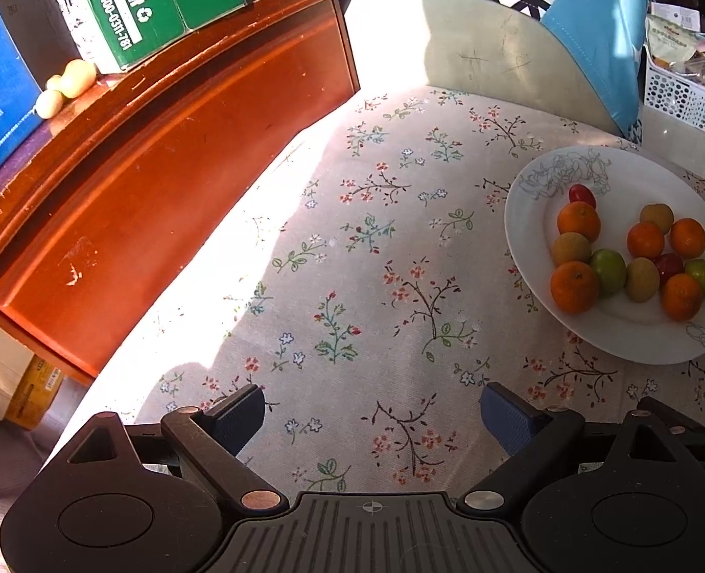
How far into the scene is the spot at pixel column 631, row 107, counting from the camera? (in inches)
10.7 inches

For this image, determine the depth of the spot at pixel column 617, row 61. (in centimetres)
23.7 centimetres

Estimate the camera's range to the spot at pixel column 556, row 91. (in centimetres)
30.5 centimetres

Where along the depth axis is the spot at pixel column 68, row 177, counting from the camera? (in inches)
8.2 inches

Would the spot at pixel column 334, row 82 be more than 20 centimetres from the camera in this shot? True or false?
True

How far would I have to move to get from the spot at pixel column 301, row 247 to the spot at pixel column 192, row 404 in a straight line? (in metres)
0.149 metres

